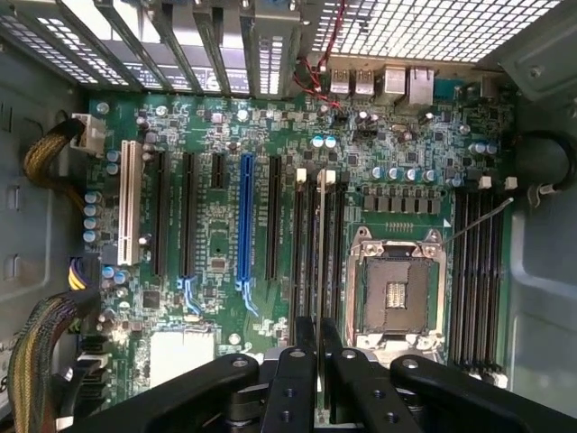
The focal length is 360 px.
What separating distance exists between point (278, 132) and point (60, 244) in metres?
0.170

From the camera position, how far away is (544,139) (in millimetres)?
243

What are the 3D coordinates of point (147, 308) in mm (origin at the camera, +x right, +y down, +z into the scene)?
(-103, 65, 259)

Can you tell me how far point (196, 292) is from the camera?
26.1 centimetres

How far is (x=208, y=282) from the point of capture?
0.859 ft

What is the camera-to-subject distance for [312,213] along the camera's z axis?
262mm

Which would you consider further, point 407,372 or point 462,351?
point 462,351

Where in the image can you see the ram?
[321,257]

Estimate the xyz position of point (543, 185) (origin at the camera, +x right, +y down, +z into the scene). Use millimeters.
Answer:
(181, -25, 248)

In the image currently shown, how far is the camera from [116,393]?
258 millimetres

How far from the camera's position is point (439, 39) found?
0.664 feet

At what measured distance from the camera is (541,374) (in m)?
0.243

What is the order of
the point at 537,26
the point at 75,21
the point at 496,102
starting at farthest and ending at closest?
the point at 496,102, the point at 537,26, the point at 75,21

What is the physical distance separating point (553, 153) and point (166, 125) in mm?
270

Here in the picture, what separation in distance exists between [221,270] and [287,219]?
0.061 metres

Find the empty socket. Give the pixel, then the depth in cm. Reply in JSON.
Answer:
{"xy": [398, 288], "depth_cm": 26.9}

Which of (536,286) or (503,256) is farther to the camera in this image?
(503,256)

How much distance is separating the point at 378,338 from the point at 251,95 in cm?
20.3

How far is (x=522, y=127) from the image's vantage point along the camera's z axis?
26.7cm
